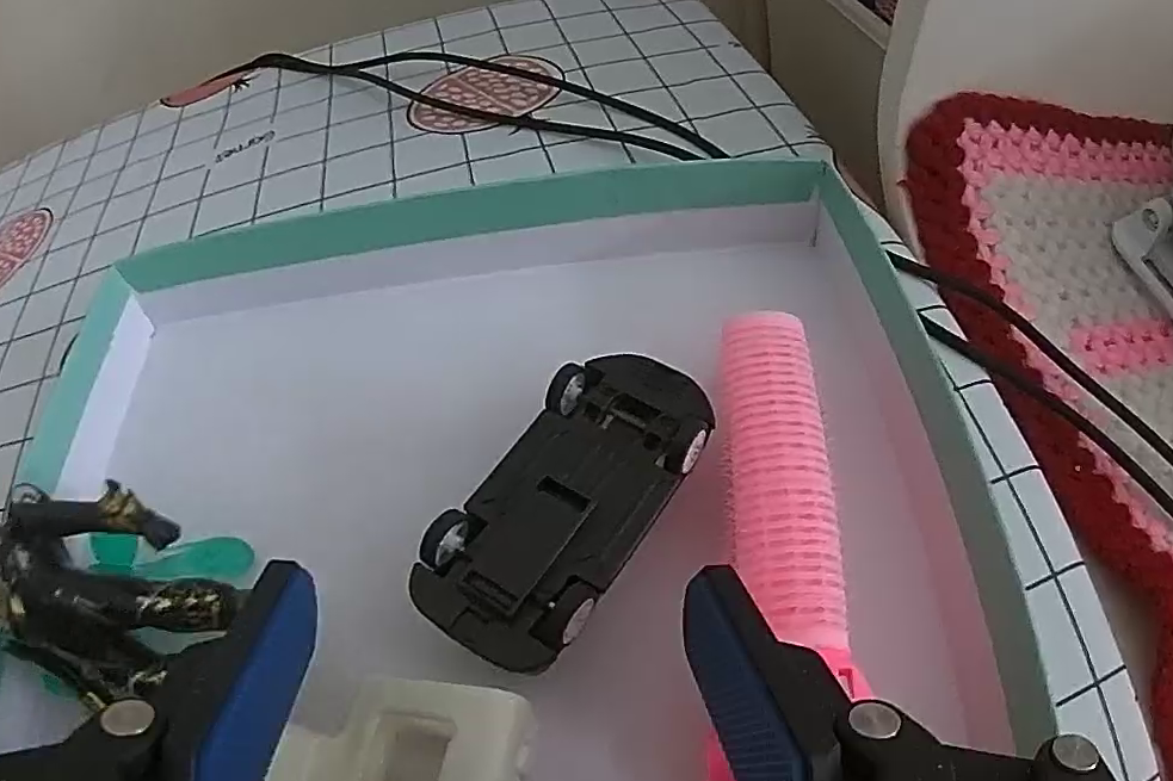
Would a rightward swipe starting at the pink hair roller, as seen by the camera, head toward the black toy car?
No.
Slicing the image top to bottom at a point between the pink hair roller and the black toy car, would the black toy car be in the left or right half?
Left.
